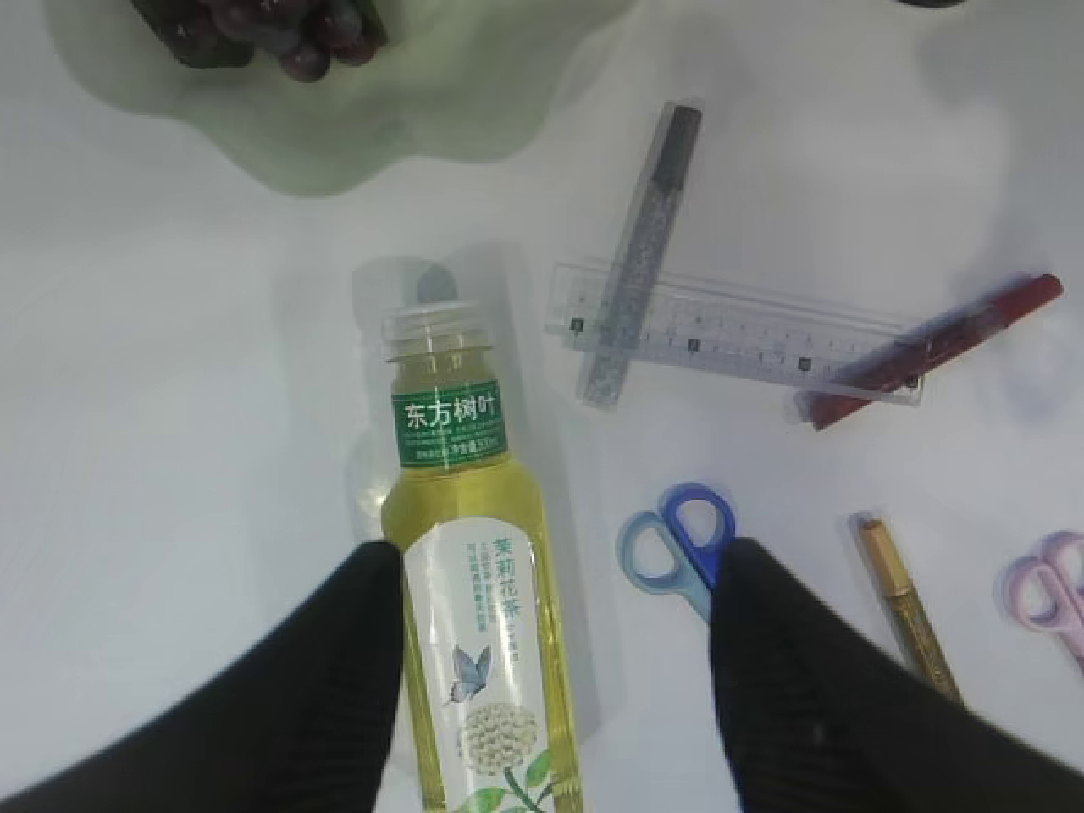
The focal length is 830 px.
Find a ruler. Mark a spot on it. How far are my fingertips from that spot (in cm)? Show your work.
Where the fingertips would meet: at (557, 598), depth: about 12.0 cm
Ruler: at (705, 326), depth: about 35.9 cm
Forward = object depth - fingertip depth = 35.9 - 12.0 = 23.9 cm
Right of the fingertips: about 6.8 cm
Down from the fingertips: about -5.4 cm
Distance = sqrt(forward^2 + right^2 + down^2) = sqrt(23.9^2 + 6.8^2 + (-5.4)^2) = 25.4 cm
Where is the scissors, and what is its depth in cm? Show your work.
Position in the image: (695, 576)
Edge pixels: (657, 593), (708, 488)
Span in pixels = sqrt((708 - 657)^2 + (593 - 488)^2) = 117 px
Physical span: about 5.0 cm
Depth = focal length * physical span / span in pixels = 830 * 5.0 / 117 = 35.5 cm
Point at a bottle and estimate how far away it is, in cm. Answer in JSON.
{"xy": [464, 508], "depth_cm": 28.8}
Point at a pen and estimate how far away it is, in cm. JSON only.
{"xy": [908, 613], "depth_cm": 37.0}
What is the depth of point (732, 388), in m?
0.364
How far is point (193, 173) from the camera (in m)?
0.324
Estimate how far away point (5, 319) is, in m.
0.316
